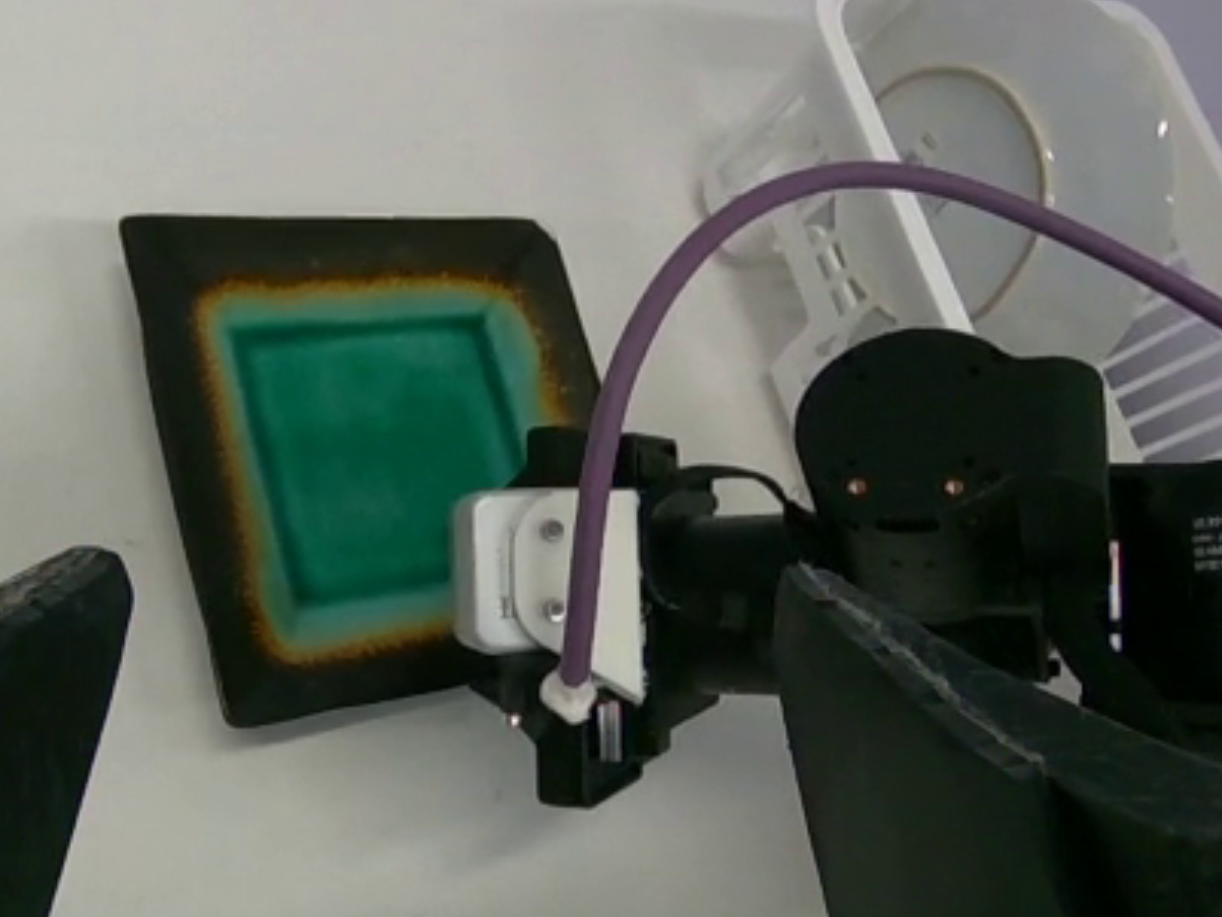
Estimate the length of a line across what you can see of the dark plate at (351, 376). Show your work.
Real span ~ 20.3 cm
Edge pixels: (341, 222), (435, 691)
Apparent span = sqrt((435 - 341)**2 + (691 - 222)**2) = 478 px
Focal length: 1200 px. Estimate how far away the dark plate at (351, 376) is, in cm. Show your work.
Depth = focal length * real span / apparent span = 1200 * 20.3 / 478 = 51.0 cm
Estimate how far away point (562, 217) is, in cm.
62.9
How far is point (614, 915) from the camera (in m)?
0.49
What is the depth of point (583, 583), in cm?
28.5
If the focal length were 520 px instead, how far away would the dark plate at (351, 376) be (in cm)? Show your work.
Depth = focal length * real span / apparent span = 520 * 20.3 / 478 = 22.1 cm
